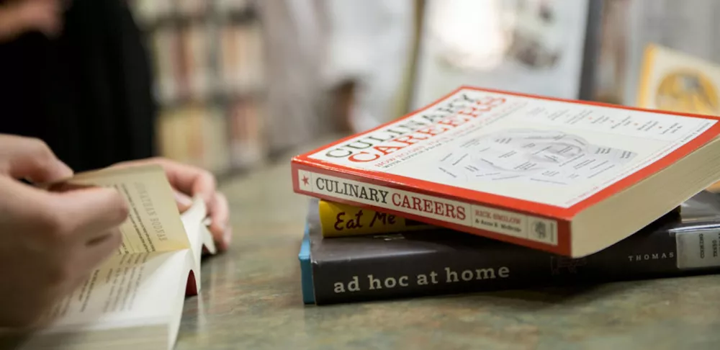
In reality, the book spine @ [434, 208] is 21 millimeters wide.
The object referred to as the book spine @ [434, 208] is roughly 210 millimeters long.
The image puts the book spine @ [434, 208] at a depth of 798 millimeters.
